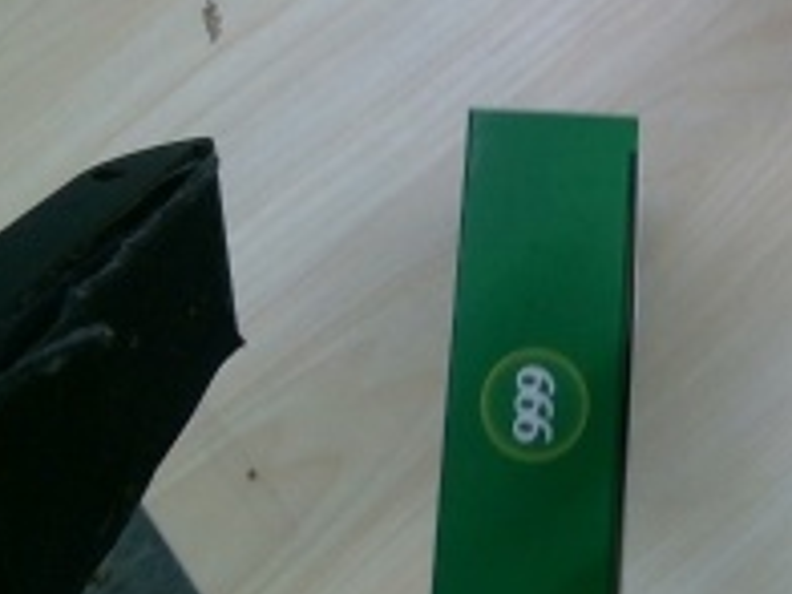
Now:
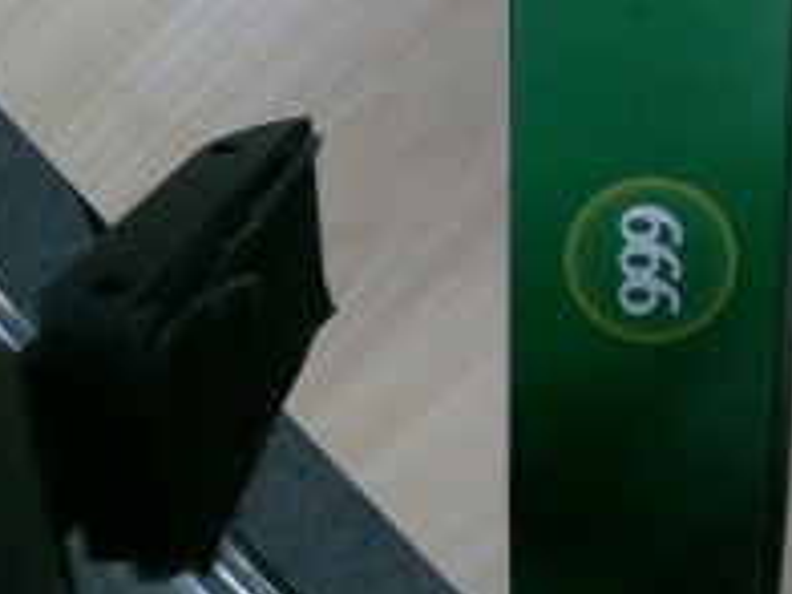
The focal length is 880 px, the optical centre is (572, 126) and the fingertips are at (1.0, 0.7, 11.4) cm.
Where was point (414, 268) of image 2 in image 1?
[371, 498]
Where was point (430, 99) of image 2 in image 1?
[400, 346]
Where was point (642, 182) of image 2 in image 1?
[531, 351]
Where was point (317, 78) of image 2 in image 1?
[309, 323]
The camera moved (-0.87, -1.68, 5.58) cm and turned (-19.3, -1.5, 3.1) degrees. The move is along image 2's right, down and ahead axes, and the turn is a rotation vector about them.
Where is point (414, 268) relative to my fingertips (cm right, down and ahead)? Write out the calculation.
Same point in image 1: (371, 498)
Lens distortion: small
Without the rotation = (371, 498) rotated by (19.3, 1.5, -3.1) degrees = (421, 189)
Parallax in y = 189 - 268 = -79 px
Pixels from centre = 189 - 126 = 63 px
Depth = (focal length * move down - pixels from centre * move ahead) / parallax = (880 * (-1.68) - 63 * 5.58) / (-79) = (-1478.4 - 351.54) / (-79) = -1829.94 / (-79) = 23.2 cm
Right of the camera = (x - centre x) * depth / focal length = (414 - 572) * 23.2 / 880 = -4.2 cm
Down from the camera = (y - centre y) * depth / focal length = (268 - 126) * 23.2 / 880 = 3.7 cm
Offset = (right, down, depth) - fingertips = (-4.2, 3.7, 23.2) - (1.0, 0.7, 11.4) = (-5.2, 3.0, 11.8) cm
If I closed now, would that point be between the fingertips? no
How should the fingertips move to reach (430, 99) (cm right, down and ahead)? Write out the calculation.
Same point in image 1: (400, 346)
Lens distortion: small
Without the rotation = (400, 346) rotated by (19.3, 1.5, -3.1) degrees = (432, 53)
Parallax in y = 53 - 99 = -46 px
Pixels from centre = 53 - 126 = -73 px
Depth = (focal length * move down - pixels from centre * move ahead) / parallax = (880 * (-1.68) - (-73) * 5.58) / (-46) = (-1478.4 - (-407.34)) / (-46) = -1071.06 / (-46) = 23.3 cm
Right of the camera = (x - centre x) * depth / focal length = (430 - 572) * 23.3 / 880 = -3.8 cm
Down from the camera = (y - centre y) * depth / focal length = (99 - 126) * 23.3 / 880 = -0.7 cm
Offset = (right, down, depth) - fingertips = (-3.8, -0.7, 23.3) - (1.0, 0.7, 11.4) = (-4.8, -1.4, 11.9) cm
If I closed now, would that point be between the fingertips? no
